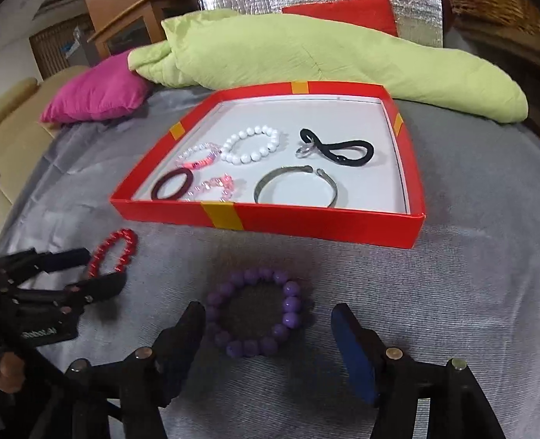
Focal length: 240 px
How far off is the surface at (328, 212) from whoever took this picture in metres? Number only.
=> 0.132
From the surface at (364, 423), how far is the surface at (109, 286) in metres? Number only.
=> 0.191
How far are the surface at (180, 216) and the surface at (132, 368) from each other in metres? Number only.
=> 0.136
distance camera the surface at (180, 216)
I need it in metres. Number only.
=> 0.181
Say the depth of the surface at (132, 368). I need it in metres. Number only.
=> 0.057
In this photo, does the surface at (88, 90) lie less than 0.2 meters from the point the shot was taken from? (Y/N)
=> N
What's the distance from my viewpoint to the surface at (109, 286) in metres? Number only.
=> 0.147
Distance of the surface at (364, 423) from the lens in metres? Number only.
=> 0.078
